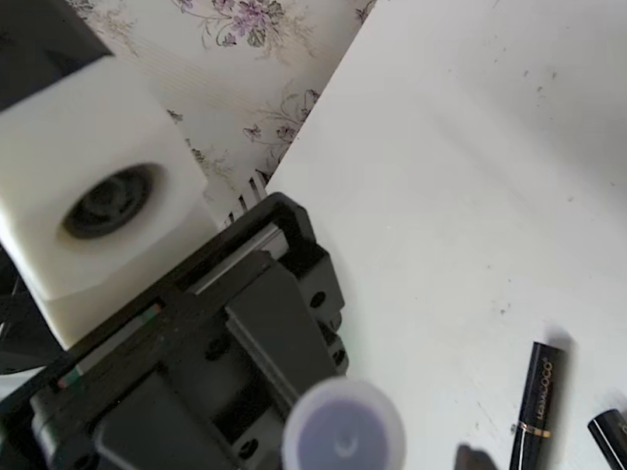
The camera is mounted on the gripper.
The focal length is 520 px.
The depth of the point at column 374, row 166 is 0.537 m.
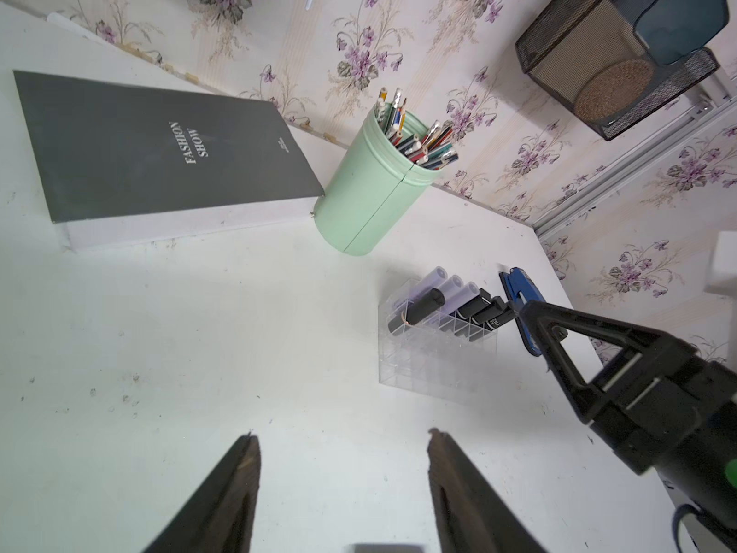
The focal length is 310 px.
The depth of the point at column 360, row 266 is 0.438 m.
